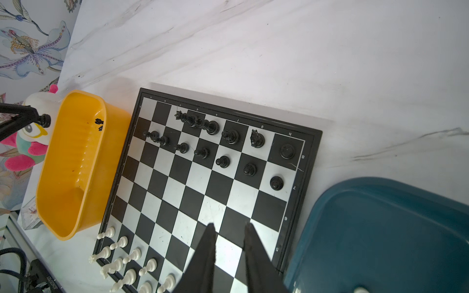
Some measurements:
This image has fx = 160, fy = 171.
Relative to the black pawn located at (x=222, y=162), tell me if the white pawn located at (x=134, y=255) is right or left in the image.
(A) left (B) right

(A) left

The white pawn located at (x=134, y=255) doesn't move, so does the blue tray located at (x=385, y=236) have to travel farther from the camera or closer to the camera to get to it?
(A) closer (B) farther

(B) farther

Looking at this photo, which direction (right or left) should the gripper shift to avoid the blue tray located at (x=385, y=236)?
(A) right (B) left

(B) left

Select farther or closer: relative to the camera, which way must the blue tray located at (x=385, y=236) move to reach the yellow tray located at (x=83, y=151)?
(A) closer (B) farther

(B) farther

